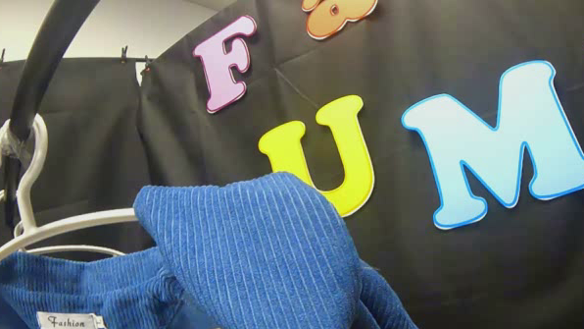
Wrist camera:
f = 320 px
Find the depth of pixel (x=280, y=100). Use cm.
Roughly 90.9 centimeters.

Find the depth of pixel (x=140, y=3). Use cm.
Roughly 271.7 centimeters.

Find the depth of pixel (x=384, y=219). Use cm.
Roughly 65.8 centimeters.

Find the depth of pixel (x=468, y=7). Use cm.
Roughly 56.5 centimeters.

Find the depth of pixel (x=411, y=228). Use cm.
Roughly 61.4 centimeters.

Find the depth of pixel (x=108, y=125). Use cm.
Roughly 128.7 centimeters.

